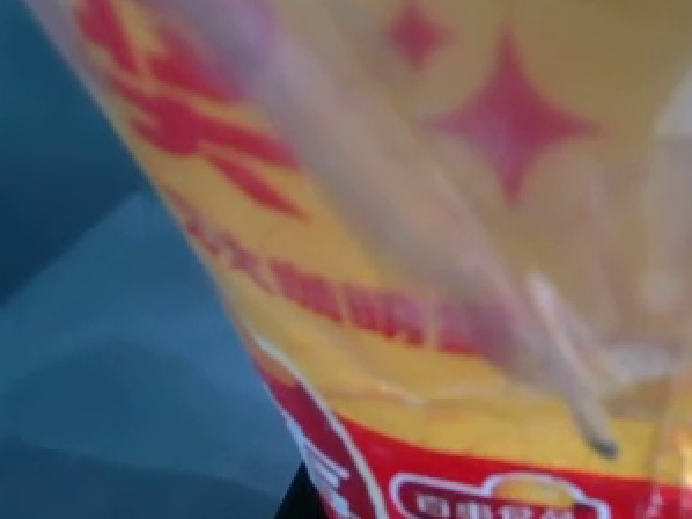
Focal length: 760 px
camera range to pixel (172, 483) - 239 millimeters
pixel (190, 510) range from camera - 233 millimeters
d_depth(pixel (142, 195), pixel (177, 390)) - 59 millimeters
